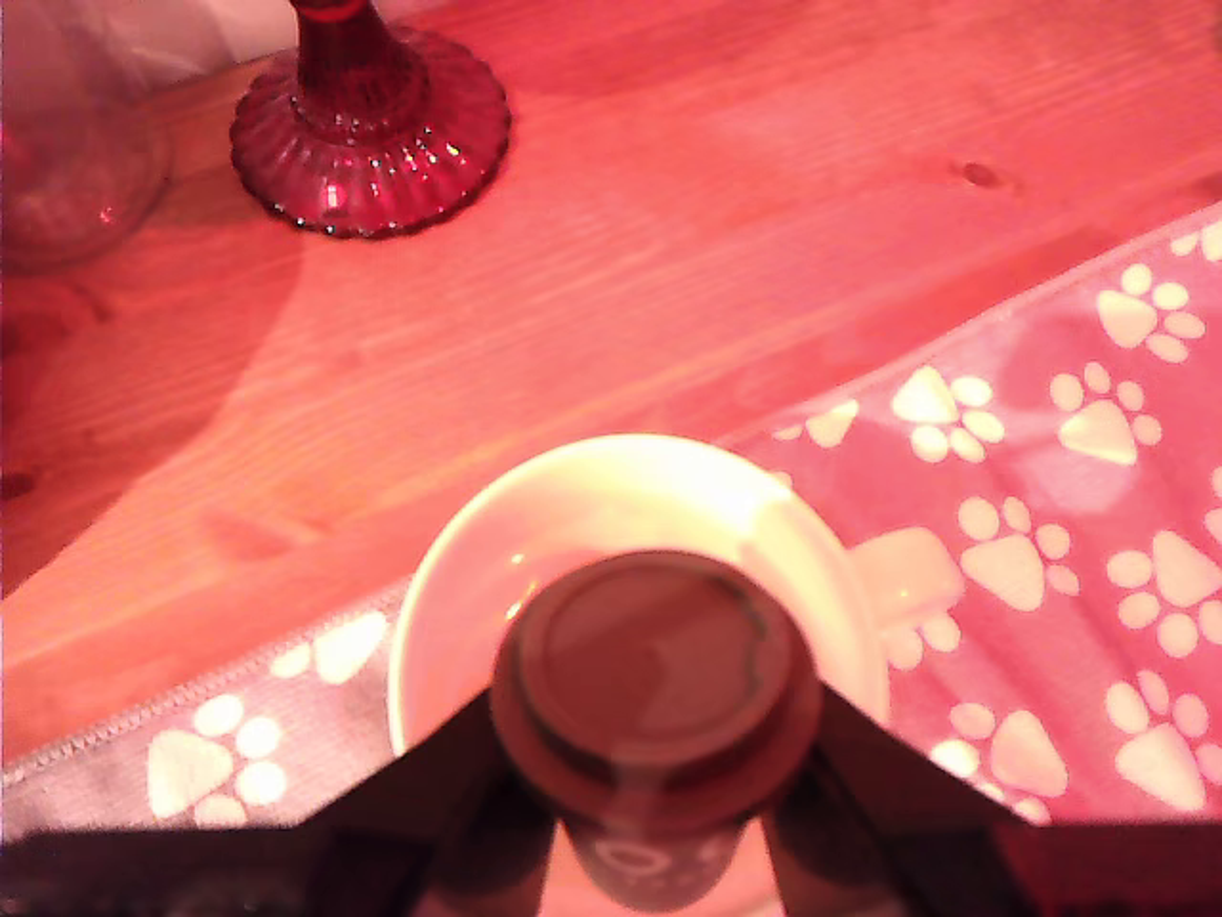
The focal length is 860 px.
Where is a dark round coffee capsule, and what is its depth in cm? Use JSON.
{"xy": [653, 690], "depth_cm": 8.6}
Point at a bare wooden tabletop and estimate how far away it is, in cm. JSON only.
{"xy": [669, 251], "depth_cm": 27.4}
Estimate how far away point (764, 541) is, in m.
0.158
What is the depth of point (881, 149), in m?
0.293
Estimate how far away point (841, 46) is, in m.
0.313
